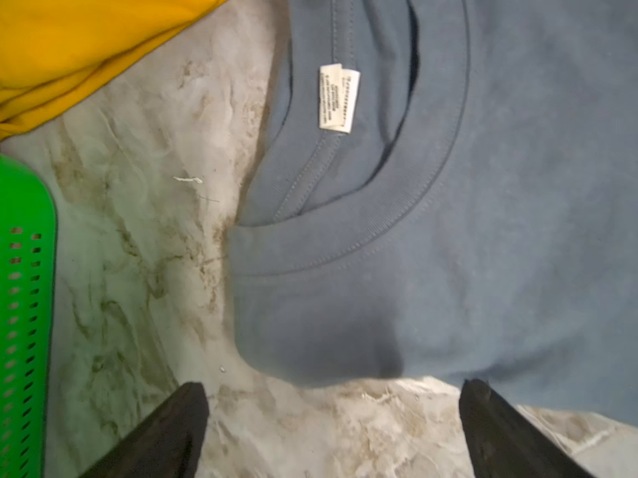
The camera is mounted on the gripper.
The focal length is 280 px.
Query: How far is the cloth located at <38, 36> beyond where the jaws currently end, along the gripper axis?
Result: Estimated 11.2 cm.
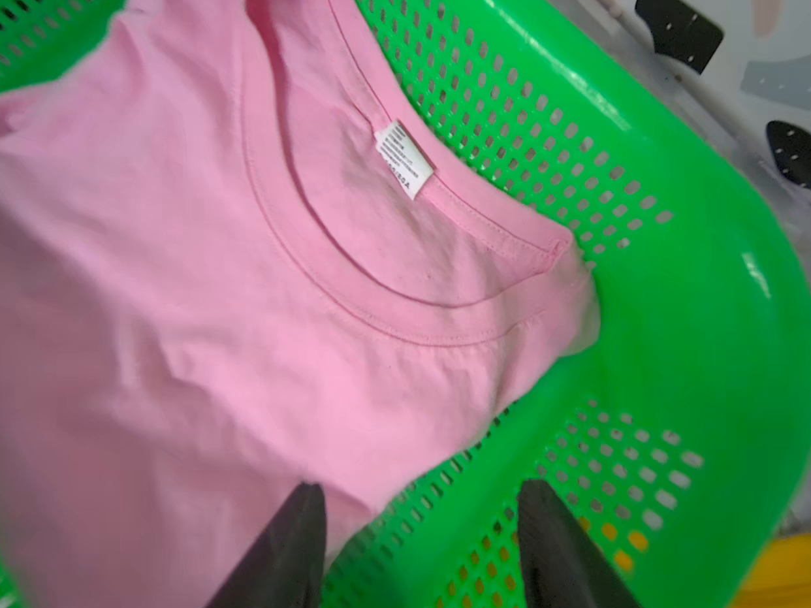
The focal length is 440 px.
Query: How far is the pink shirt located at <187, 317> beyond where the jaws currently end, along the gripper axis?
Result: Estimated 9.7 cm.
